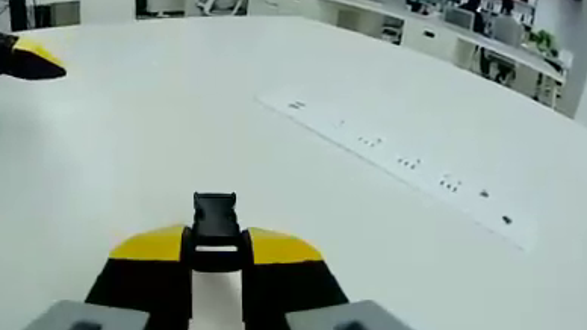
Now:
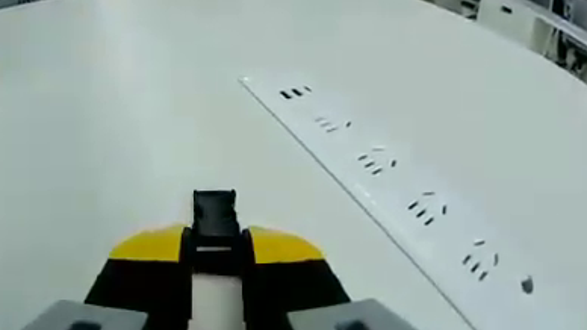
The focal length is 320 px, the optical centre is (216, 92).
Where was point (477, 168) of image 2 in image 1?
[430, 140]
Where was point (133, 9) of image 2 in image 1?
[123, 43]
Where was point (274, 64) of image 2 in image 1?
[271, 85]
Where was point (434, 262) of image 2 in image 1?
[424, 186]
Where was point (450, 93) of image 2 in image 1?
[398, 99]
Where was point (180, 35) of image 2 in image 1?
[183, 65]
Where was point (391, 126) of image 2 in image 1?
[367, 120]
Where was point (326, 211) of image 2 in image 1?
[352, 167]
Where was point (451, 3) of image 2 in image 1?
[375, 32]
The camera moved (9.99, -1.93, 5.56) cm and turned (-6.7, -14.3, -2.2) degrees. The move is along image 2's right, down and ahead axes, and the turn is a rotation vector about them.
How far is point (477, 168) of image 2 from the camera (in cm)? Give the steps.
Match in image 1: (430, 140)
Lens distortion: too large to triangulate
Depth by eye ≈ 14.9 cm
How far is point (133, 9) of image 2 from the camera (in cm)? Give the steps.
Match in image 1: (123, 43)
Lens distortion: small
Without the rotation = (123, 43) rotated by (6.7, 14.3, 2.2) degrees = (207, 4)
Parallax in x = 207 − 133 = 74 px
Pixels from centre = 207 − 216 = -9 px
Depth = (focal length × move right − pixels from centre × move ahead) ÷ parallax = (320 × 9.99 − (-9) × 5.56) ÷ 74 = (3196.8 − (-50.04)) ÷ 74 = 3246.84 ÷ 74 = 43.9 cm
